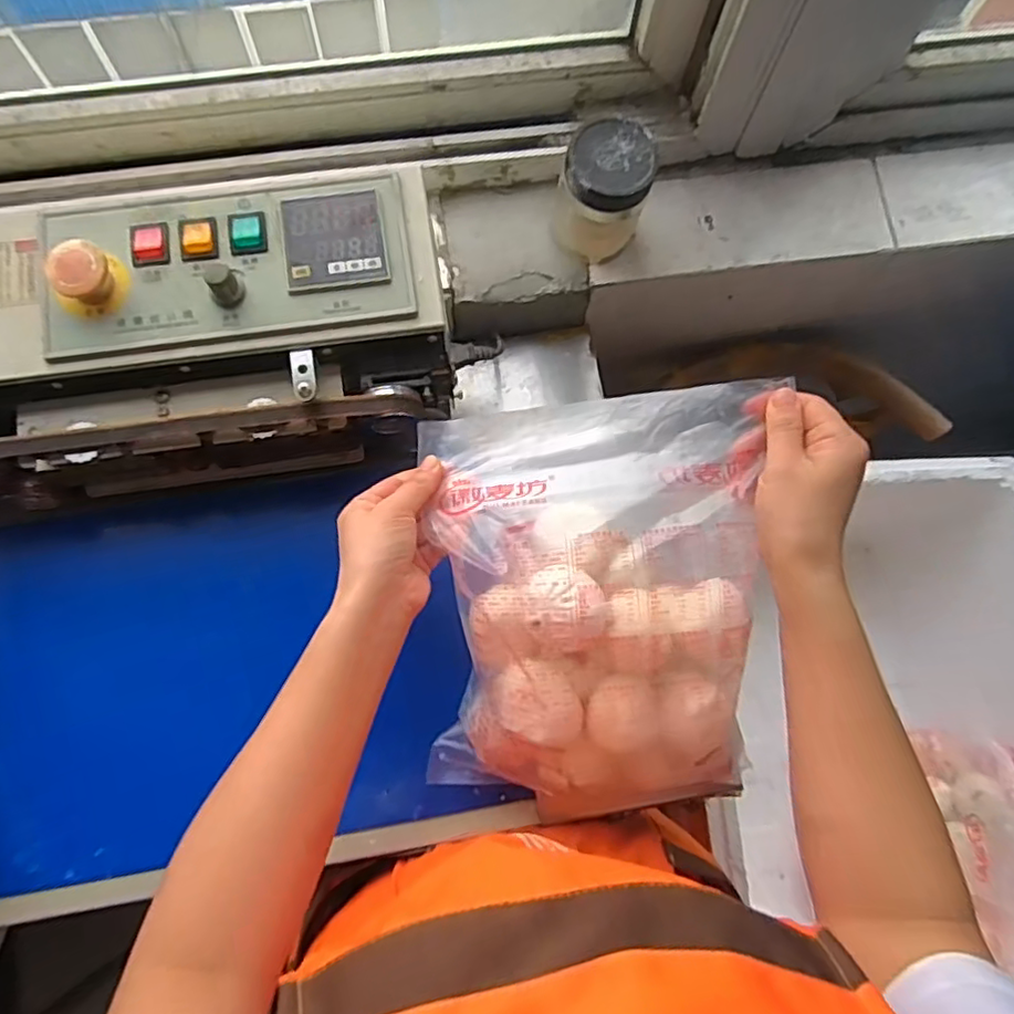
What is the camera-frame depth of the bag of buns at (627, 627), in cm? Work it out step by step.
Opposite edges: (602, 400), (602, 816)
Physical size across the line of sight ≈ 28.4 cm
Apparent size = 816 - 400 = 416 px
Focal length ≈ 670 px
Depth = focal length * physical size / apparent size = 670 * 28.4 / 416 = 45.7 cm
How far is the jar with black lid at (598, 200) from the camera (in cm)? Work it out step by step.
Opposite edges: (630, 119), (583, 261)
Physical size across the line of sight ≈ 14.4 cm
Apparent size = sqrt((630 - 583)^2 + (261 - 119)^2) = 150 px
Depth = focal length * physical size / apparent size = 670 * 14.4 / 150 = 64.3 cm
